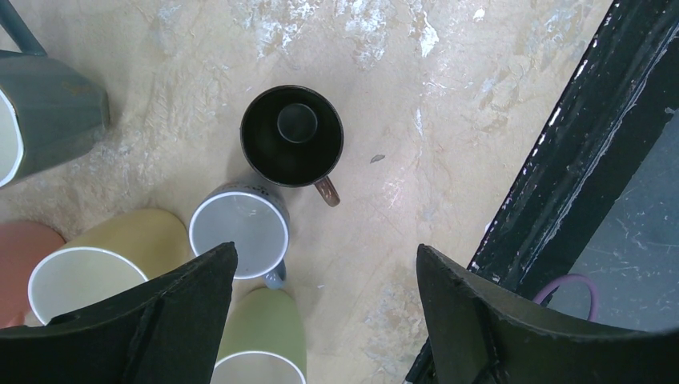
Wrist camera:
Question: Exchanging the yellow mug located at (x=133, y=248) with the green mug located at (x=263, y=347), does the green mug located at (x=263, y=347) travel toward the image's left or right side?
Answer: Left.

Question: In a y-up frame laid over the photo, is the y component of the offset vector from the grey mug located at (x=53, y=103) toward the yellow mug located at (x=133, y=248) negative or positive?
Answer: Negative.

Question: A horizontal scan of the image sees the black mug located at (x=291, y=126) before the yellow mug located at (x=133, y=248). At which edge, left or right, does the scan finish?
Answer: Left.

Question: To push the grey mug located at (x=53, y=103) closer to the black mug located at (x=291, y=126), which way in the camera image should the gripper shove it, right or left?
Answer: Right.

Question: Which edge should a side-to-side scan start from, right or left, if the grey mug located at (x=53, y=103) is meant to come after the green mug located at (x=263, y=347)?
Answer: Right.

